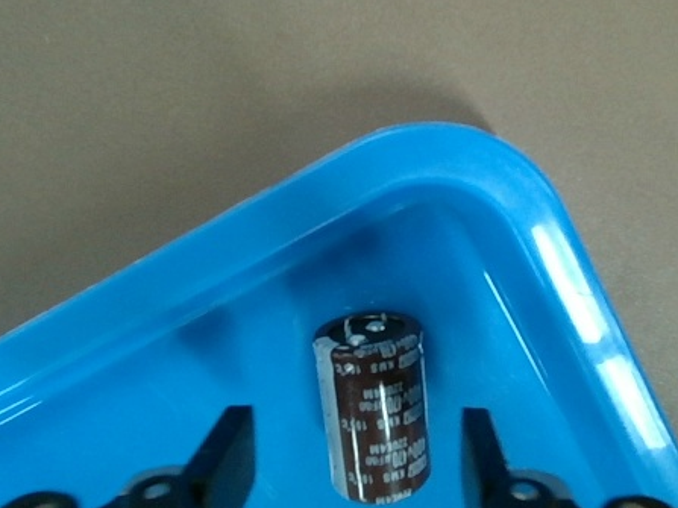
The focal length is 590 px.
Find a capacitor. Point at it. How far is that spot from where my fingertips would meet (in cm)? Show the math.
Where the fingertips would meet: at (356, 456), depth ≈ 16.4 cm
Capacitor: at (366, 352), depth ≈ 15.1 cm
Ahead = object depth - fingertip depth = 15.1 - 16.4 = -1.3 cm
Right of the fingertips ≈ 0.3 cm
Down from the fingertips ≈ -3.2 cm
Straight-line distance = √(ahead² + right² + down²) = √((-1.3)² + 0.3² + (-3.2)²) = 3.5 cm
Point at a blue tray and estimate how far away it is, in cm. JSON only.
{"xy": [426, 220], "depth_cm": 17.0}
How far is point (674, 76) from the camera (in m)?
0.163
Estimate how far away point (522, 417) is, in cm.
18.6
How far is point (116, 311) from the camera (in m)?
0.147
